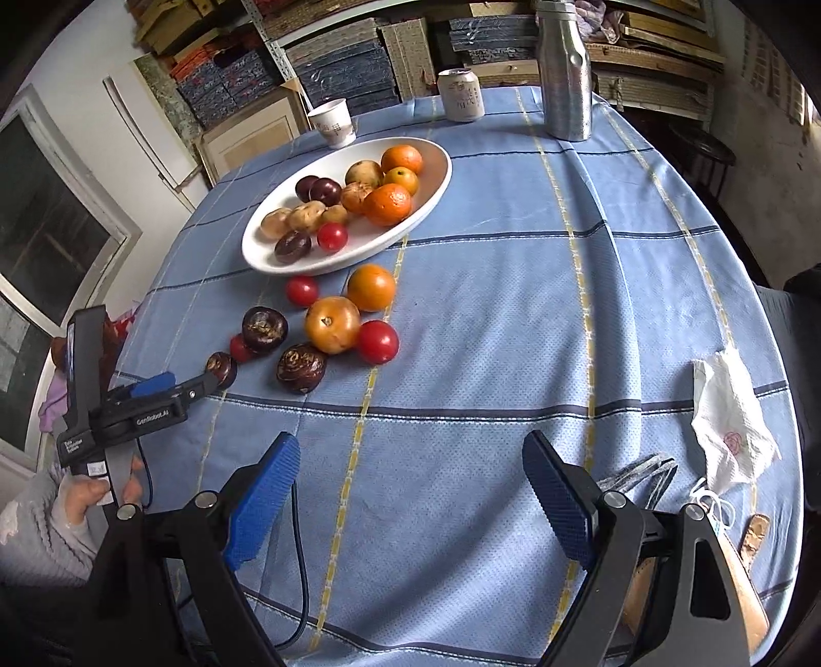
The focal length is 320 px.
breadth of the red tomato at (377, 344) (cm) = 2.9
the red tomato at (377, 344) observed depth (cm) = 21.9
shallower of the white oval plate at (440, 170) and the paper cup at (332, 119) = white oval plate
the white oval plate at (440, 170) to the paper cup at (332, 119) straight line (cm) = 28.9
